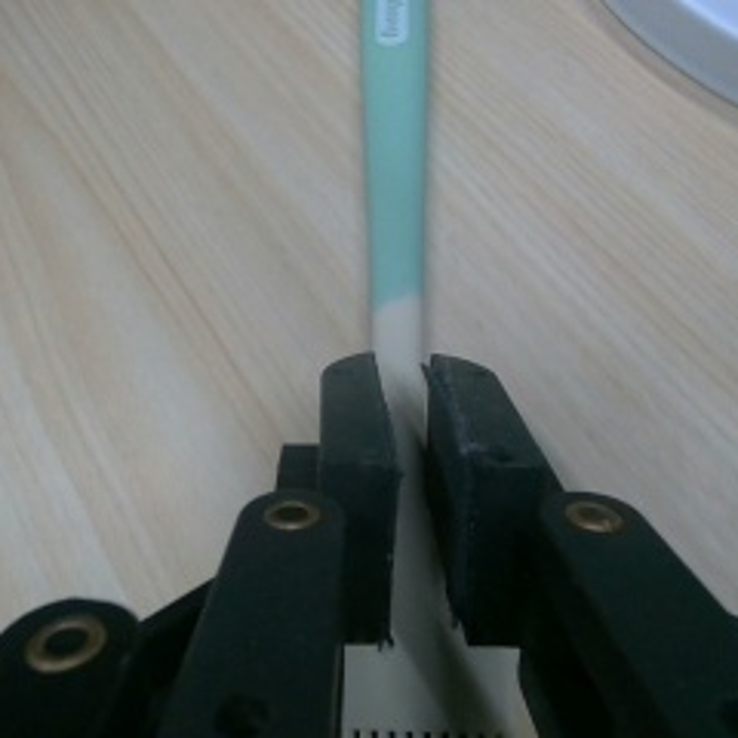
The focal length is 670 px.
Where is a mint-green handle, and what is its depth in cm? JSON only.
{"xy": [401, 176], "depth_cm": 13.5}
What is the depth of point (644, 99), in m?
0.141
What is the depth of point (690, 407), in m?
0.115
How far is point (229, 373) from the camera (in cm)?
12.5
